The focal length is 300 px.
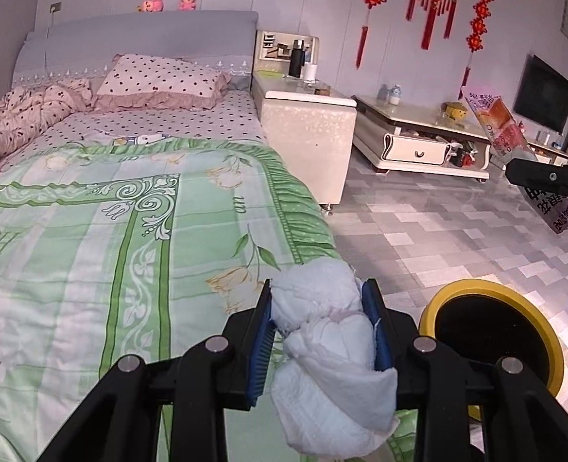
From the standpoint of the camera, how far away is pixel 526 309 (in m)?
0.387

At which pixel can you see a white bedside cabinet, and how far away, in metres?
(303, 134), 1.334 metres

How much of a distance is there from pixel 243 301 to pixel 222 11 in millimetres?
2155

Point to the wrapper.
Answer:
(498,125)

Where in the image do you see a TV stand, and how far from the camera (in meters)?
[422,134], 2.070 meters

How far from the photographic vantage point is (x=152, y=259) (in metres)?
0.480

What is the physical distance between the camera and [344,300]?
0.105 m

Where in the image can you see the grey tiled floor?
[442, 237]

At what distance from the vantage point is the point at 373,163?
6.937 feet

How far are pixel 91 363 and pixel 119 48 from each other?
2049 mm

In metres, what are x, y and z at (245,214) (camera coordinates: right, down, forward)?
(-0.076, -0.032, 0.586)

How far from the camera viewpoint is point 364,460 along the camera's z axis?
0.230 m

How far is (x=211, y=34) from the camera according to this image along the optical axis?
1.681 metres

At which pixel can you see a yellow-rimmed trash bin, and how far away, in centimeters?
(495, 329), 42.9 centimeters

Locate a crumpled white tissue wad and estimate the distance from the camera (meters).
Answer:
[330, 363], 0.080 meters

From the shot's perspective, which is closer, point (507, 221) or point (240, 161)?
point (240, 161)

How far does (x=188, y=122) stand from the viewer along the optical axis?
4.176 ft

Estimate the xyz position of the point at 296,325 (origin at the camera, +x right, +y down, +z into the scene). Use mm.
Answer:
(4, 32, 97)

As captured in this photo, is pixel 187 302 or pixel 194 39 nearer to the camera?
pixel 187 302

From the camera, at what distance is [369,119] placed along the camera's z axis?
7.168 feet

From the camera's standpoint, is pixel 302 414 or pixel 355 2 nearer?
pixel 302 414

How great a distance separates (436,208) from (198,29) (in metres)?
2.053

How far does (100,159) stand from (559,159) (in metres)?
5.071
